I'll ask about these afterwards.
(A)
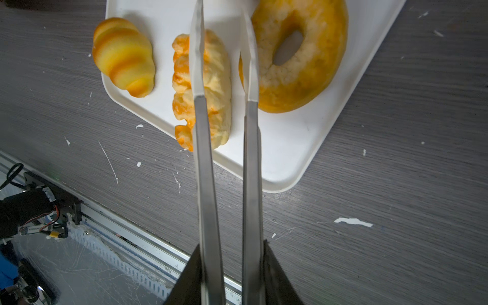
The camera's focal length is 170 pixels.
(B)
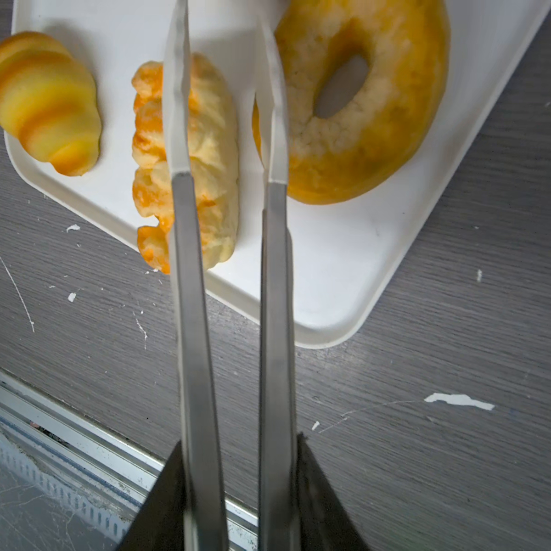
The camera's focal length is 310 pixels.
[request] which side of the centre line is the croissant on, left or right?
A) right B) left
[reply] B) left
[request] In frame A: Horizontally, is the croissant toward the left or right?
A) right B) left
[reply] B) left
